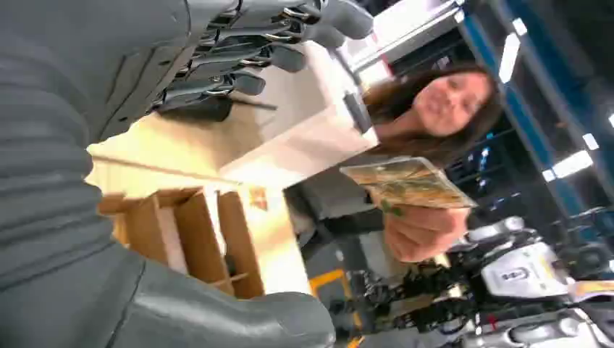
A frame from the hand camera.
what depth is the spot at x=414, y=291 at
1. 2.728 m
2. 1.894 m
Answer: 2
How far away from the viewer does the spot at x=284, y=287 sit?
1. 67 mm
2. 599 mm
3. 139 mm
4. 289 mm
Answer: 2
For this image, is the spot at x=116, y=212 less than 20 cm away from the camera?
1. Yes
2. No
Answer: 2
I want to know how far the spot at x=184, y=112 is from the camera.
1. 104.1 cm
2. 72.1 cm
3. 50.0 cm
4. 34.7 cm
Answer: 3
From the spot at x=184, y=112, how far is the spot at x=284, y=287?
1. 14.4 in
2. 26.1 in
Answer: 1
